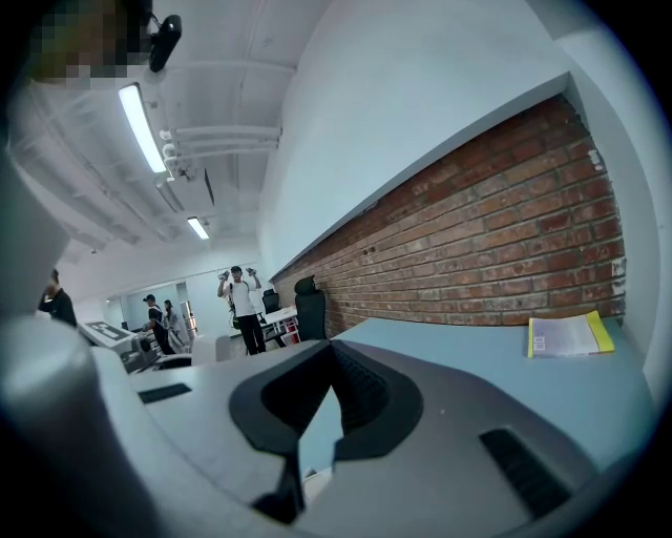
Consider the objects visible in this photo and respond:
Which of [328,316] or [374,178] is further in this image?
[328,316]

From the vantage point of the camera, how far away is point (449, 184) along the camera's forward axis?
0.495m

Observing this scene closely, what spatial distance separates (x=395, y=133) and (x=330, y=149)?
0.477 meters

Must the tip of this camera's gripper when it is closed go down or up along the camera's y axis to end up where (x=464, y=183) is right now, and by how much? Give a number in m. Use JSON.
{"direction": "up", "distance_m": 0.349}

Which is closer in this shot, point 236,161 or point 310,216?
point 310,216

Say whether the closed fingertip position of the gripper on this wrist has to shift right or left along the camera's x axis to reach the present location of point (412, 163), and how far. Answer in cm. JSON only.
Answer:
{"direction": "right", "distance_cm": 28.3}

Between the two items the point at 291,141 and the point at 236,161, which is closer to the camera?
the point at 291,141

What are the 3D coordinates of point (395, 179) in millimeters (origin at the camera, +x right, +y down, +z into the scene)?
(245, -346, 578)

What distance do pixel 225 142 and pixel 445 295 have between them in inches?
91.75

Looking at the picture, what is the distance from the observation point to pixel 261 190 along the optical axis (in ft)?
9.413

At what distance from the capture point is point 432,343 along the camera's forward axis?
0.533m

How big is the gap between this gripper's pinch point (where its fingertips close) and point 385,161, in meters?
0.691

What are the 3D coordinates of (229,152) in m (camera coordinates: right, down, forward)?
(-1.217, -1.283, 1.405)

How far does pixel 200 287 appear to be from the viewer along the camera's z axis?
368.3cm

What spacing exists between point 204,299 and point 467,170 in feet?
17.919

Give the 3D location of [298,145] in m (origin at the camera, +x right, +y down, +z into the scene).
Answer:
(-0.315, -1.030, 1.172)

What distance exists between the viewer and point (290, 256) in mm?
1926

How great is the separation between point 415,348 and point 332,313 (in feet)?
3.631

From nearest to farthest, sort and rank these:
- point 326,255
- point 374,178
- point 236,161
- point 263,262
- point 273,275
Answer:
point 374,178 < point 326,255 < point 236,161 < point 273,275 < point 263,262

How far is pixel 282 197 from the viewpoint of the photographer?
5.719 feet

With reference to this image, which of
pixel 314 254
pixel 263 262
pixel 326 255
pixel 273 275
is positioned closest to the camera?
pixel 326 255

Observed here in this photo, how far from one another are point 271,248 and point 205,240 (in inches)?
111.41

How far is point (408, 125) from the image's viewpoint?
1.424 ft

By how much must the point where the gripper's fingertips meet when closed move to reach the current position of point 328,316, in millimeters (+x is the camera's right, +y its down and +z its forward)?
(-69, 523, 1575)

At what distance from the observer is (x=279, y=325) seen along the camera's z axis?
74.01 inches

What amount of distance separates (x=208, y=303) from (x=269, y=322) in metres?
3.366

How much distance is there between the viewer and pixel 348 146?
0.713m
